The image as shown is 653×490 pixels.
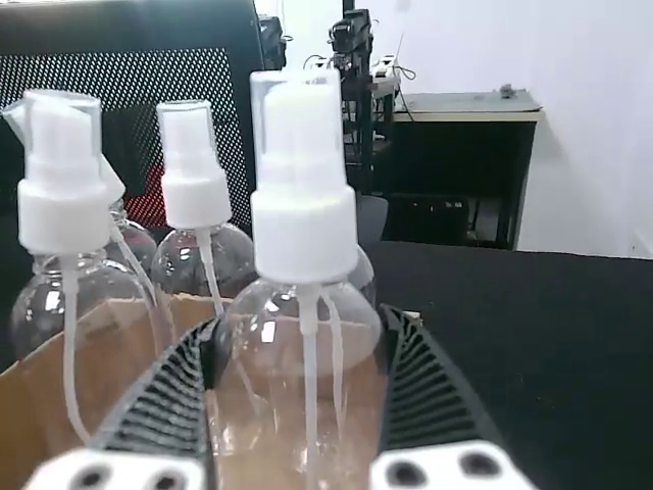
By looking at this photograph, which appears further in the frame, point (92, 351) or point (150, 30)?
point (150, 30)

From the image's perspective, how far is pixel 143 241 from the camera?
0.178 meters

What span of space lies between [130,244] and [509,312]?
0.220m

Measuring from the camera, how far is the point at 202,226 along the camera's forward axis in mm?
157

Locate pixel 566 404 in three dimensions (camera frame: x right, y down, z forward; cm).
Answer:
(11.4, 7.5, 21.4)

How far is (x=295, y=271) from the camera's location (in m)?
0.101

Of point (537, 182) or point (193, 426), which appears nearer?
point (193, 426)

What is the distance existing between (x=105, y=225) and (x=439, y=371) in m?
0.098

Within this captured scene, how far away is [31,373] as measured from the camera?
5.46 inches

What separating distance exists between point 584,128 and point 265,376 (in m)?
1.678

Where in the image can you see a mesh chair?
(123,71)

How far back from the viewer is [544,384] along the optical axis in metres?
0.228

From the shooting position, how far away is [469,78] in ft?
5.668

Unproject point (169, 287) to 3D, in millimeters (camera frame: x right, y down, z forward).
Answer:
(-55, 17, 168)

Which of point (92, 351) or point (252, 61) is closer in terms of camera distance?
point (92, 351)

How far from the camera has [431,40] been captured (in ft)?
5.780

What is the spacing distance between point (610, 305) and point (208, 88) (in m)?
0.353

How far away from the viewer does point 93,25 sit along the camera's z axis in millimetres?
393
